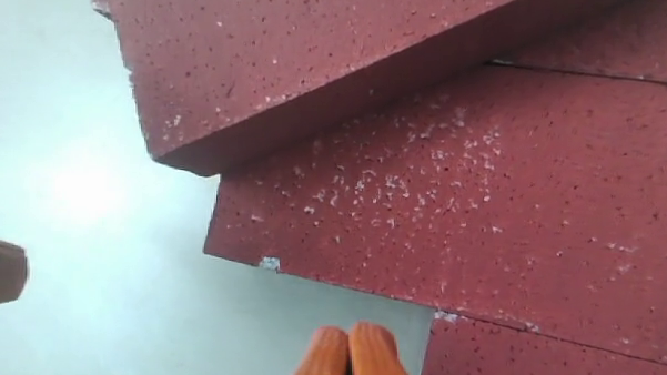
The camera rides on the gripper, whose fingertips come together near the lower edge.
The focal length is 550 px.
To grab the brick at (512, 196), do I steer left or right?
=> Right
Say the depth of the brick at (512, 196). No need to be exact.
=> 26 cm
